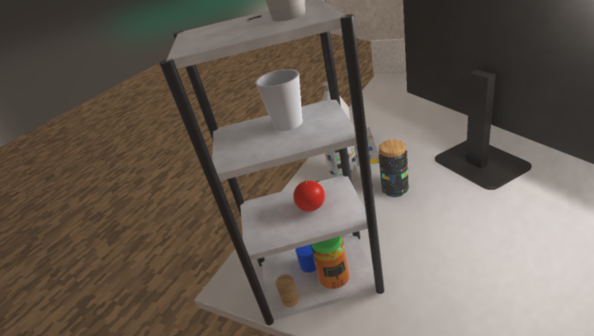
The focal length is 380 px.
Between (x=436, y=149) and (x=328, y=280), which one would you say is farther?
(x=436, y=149)

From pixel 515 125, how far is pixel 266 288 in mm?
726

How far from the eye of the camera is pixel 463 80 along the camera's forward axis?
1043 mm

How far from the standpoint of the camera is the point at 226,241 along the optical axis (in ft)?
7.240

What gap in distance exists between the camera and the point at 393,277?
0.840 meters

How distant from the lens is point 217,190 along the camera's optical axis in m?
0.611

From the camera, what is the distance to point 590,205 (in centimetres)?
89.8

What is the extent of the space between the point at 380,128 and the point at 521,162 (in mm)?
484

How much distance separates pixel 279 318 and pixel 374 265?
0.233 meters

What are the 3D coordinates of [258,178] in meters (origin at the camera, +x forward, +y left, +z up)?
(2.690, 0.270, -0.077)

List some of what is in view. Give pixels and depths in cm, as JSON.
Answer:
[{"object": "cup", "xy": [281, 98], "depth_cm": 64.2}, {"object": "cylinder", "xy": [305, 258], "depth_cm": 86.0}, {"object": "jar", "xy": [331, 262], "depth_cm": 78.1}]

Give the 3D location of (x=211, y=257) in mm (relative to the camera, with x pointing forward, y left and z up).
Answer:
(2117, 473, -498)

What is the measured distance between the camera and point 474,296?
29.96 inches

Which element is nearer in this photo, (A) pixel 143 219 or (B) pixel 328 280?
(B) pixel 328 280

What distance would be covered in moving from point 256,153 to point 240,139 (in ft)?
0.241

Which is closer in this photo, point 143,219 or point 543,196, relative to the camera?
point 543,196

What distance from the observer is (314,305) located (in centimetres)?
80.9

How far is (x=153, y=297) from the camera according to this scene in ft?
6.433
